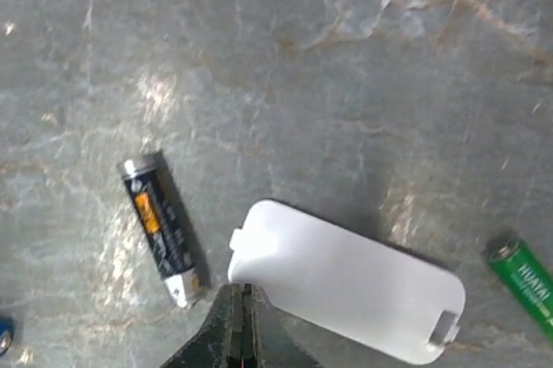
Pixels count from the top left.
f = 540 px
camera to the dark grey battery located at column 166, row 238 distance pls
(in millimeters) About 144 millimeters.
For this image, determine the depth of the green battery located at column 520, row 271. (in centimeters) It's 13.2 centimeters away.
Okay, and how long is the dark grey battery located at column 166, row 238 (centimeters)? It measures roughly 4.2 centimeters.
